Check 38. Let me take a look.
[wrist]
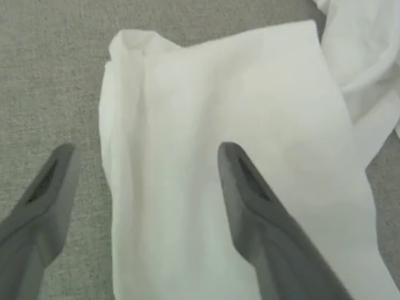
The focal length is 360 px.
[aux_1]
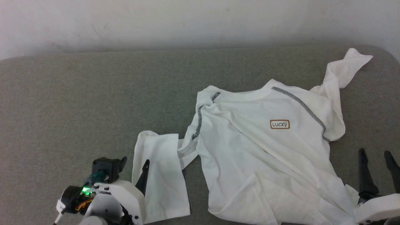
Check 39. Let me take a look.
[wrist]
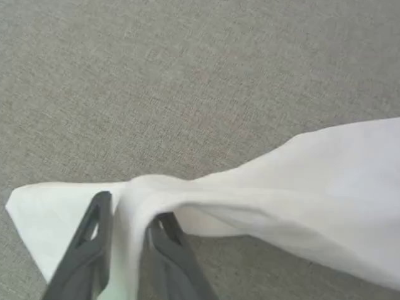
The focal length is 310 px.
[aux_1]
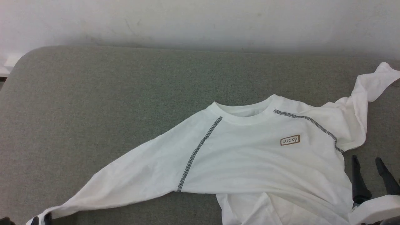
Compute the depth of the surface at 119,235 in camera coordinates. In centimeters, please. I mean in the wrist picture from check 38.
That's 13.0 cm.
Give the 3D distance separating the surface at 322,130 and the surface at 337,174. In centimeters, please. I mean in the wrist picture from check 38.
That's roughly 1.8 cm.
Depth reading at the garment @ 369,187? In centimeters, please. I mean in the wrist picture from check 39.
Its depth is about 16.8 cm.
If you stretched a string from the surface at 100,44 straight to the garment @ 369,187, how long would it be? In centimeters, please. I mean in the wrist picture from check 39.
It's about 17.2 cm.
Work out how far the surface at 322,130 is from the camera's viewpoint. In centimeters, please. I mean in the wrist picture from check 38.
14.7 cm.
